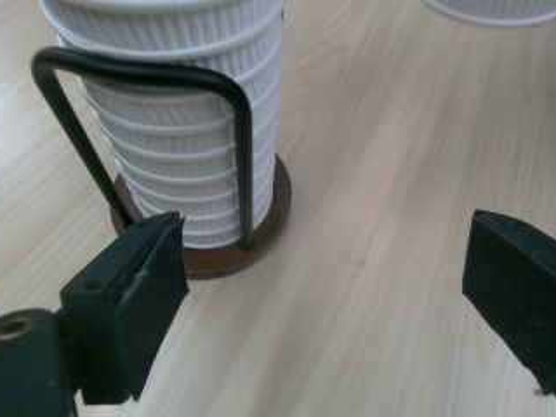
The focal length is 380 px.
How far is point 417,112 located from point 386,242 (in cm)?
12.9

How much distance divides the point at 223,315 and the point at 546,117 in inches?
12.16

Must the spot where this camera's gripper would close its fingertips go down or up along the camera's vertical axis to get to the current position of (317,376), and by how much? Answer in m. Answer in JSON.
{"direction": "down", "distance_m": 0.076}

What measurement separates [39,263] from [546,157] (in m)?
0.355

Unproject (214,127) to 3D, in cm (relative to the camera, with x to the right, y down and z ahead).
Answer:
(-2.2, -2.8, 13.4)

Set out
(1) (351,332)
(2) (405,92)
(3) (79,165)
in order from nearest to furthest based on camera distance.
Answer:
(1) (351,332) → (3) (79,165) → (2) (405,92)

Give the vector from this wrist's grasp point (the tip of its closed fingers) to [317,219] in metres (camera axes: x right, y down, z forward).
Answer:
(0.012, 0.000, 0.125)

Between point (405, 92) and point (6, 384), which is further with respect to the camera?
point (405, 92)

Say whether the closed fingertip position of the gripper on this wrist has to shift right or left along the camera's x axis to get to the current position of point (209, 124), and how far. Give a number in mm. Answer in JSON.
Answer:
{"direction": "left", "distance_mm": 37}

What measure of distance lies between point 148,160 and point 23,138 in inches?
6.41

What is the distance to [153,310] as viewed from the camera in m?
0.077

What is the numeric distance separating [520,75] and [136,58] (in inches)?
14.19

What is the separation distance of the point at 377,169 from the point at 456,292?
0.097m

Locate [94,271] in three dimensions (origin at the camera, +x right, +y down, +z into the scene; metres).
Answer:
(-0.033, 0.011, 0.068)

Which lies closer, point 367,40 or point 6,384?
point 6,384

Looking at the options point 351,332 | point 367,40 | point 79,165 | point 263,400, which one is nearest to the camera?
point 263,400

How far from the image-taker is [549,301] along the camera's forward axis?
6.3cm

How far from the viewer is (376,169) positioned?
265mm

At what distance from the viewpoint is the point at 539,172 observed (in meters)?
0.276

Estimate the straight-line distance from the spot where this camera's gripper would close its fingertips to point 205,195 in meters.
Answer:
0.071

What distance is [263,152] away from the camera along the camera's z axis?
0.552ft

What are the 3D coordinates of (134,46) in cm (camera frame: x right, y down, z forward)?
(-3.9, -4.5, 10.4)

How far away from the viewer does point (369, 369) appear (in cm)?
19.1

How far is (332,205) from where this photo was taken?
0.245 metres

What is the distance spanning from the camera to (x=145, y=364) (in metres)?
0.072

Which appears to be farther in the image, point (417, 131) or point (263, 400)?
point (417, 131)

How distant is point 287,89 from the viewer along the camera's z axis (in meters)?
0.305
